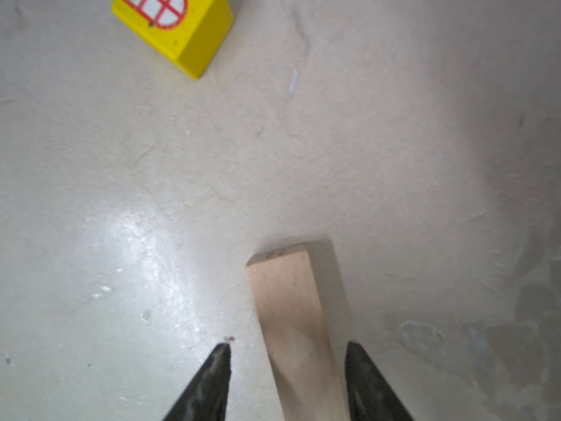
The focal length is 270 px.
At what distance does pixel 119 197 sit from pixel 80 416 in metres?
0.098

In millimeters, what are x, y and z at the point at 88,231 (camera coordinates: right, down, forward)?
(-84, 9, 120)

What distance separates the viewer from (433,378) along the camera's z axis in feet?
0.374

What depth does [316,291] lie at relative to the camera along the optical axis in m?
0.100

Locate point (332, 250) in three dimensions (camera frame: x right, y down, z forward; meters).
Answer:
(0.022, 0.016, 0.113)

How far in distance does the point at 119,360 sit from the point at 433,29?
0.188 metres

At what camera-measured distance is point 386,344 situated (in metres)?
0.114

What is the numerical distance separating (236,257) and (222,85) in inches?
2.68

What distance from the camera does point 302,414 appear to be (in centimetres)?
10.2

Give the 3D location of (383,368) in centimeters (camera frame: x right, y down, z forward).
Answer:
(4.5, 6.4, 11.5)

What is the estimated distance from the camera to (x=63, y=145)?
0.118 m

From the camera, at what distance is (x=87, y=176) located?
118mm

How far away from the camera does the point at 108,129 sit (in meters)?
0.116

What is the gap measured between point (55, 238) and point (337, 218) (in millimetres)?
124

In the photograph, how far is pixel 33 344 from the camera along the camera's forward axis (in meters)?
0.126

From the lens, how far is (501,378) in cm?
11.2

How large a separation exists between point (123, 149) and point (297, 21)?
8.8cm

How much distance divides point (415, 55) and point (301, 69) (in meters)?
0.046
